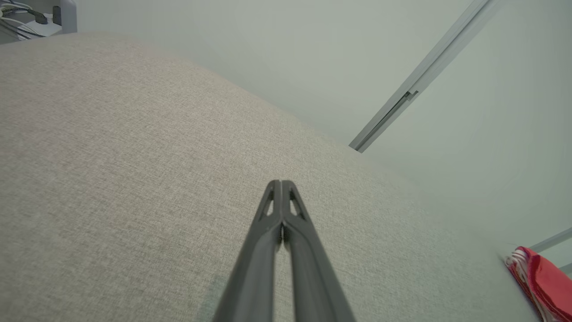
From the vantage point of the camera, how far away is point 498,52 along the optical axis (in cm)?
54.7

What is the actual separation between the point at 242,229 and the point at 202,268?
0.146ft

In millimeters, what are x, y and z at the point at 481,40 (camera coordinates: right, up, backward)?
(499, 291, -539)

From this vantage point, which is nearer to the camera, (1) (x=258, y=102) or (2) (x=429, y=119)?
(1) (x=258, y=102)

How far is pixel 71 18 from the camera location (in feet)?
1.990

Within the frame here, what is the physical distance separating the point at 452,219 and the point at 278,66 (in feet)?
1.843

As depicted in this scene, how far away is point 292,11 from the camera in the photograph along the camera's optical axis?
557 mm

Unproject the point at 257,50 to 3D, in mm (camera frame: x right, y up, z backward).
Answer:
(-78, 292, -621)

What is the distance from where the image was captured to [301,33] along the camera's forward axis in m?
0.583

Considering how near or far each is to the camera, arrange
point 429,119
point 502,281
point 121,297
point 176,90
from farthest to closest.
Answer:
point 429,119 → point 502,281 → point 176,90 → point 121,297

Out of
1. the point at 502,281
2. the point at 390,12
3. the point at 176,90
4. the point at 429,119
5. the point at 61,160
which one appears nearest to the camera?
the point at 61,160

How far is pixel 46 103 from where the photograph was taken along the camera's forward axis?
19.3 centimetres

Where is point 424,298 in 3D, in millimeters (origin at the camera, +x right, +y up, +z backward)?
(152, -157, -235)

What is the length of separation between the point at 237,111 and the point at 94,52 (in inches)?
8.00

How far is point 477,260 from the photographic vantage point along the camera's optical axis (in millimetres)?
361

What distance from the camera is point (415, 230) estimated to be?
1.061 ft

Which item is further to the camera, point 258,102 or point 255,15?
point 255,15

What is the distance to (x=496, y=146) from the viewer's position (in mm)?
693

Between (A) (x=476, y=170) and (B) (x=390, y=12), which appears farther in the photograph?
(A) (x=476, y=170)

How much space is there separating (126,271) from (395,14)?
68.2 cm

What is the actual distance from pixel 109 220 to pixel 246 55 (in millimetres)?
583

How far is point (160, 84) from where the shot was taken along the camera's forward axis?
292 mm

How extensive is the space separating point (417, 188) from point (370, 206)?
0.761 ft
